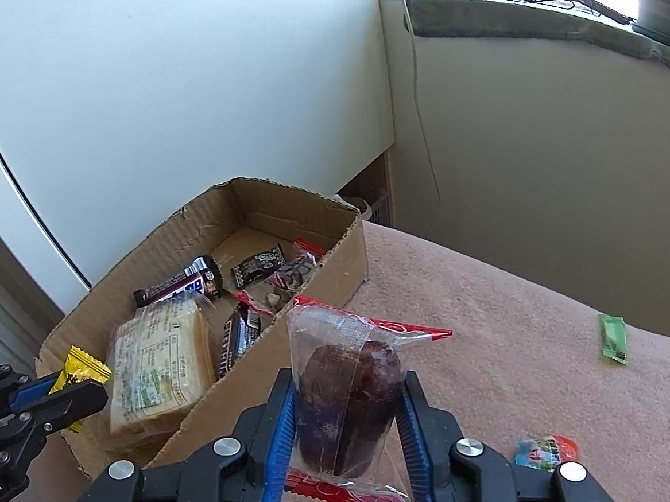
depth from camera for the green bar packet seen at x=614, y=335 Roughly 21.0 cm from the viewpoint.
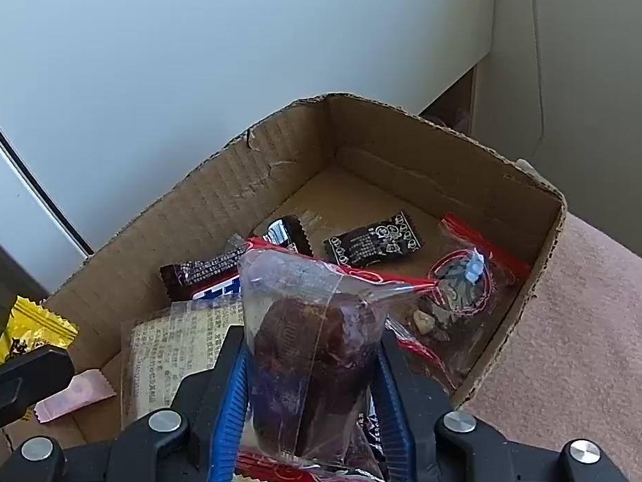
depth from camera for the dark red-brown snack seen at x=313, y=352 Roughly 9.6 cm from the viewpoint.
